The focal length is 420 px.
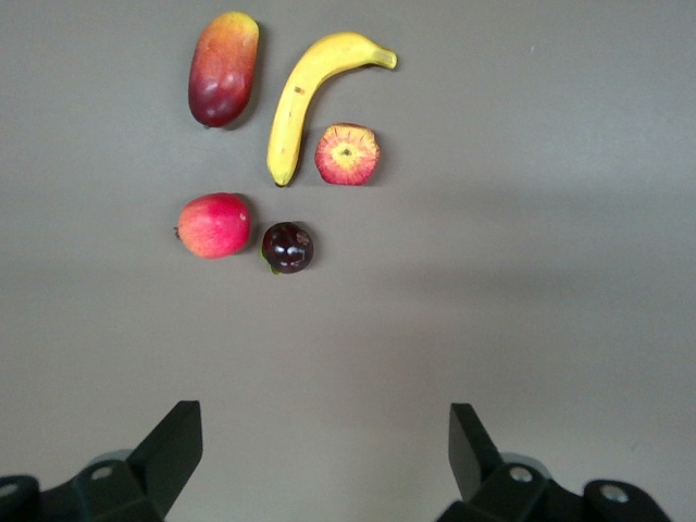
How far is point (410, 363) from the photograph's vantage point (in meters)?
0.555

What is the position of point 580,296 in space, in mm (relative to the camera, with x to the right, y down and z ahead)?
(284, 38, 521)

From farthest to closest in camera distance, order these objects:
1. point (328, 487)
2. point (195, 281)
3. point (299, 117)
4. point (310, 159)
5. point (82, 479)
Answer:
point (328, 487), point (195, 281), point (310, 159), point (299, 117), point (82, 479)

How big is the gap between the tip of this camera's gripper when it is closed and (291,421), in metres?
0.454

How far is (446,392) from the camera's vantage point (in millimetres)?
562

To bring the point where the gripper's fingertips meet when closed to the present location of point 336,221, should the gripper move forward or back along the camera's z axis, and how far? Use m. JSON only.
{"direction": "forward", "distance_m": 0.352}

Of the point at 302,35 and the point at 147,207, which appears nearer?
the point at 302,35

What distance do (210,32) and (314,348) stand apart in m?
0.384

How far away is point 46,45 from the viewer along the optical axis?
48.6 centimetres

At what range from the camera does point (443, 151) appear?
49.0 centimetres

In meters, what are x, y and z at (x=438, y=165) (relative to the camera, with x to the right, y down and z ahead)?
(0.102, -0.117, 0.494)

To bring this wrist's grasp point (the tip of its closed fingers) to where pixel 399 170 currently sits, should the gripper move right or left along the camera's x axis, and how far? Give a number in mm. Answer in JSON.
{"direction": "right", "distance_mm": 67}

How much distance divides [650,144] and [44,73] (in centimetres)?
70.9

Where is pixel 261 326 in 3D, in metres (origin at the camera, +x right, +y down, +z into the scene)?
(-0.118, 0.080, 0.554)

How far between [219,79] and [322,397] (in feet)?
1.343

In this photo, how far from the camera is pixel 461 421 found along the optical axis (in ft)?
0.442

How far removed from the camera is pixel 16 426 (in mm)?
611

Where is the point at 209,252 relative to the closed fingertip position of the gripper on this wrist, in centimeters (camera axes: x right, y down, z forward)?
(-14.9, -7.7, 30.6)

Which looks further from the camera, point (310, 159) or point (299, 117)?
point (310, 159)

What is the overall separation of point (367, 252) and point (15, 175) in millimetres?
450

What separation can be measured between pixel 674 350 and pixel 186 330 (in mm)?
632

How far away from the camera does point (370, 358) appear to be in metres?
0.556

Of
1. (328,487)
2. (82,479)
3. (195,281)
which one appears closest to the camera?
(82,479)

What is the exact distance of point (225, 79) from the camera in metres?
0.438

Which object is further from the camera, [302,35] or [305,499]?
[305,499]

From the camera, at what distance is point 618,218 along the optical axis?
49.6 cm

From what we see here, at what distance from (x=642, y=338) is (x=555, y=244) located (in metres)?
0.172
